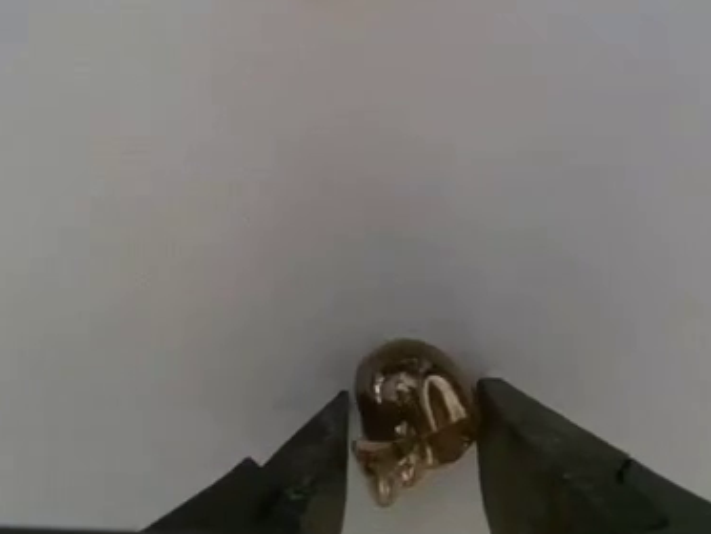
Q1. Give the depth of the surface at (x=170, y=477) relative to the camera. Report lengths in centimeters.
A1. About 10.4 cm.

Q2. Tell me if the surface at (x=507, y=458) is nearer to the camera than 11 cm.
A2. Yes.

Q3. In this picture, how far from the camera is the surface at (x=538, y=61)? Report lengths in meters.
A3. About 0.104 m.

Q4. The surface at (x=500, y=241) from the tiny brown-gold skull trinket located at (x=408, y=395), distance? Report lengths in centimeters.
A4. About 3.1 cm.

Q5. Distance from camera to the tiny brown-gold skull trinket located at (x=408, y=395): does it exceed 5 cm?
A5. Yes.

